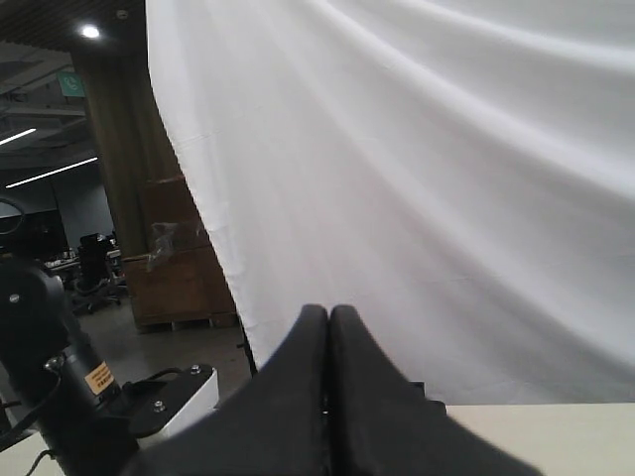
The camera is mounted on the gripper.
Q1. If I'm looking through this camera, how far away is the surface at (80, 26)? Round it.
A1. ~124 in

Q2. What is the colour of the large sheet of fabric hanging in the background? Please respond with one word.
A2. White

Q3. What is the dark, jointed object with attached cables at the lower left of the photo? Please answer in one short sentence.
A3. It is a robotic arm.

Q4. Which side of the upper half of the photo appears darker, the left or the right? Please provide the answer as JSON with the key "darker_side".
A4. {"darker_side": "left"}

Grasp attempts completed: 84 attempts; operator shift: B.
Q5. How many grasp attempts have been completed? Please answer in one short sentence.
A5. A total of 84 grasp attempts have been completed.

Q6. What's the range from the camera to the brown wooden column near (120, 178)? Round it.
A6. ~148 in

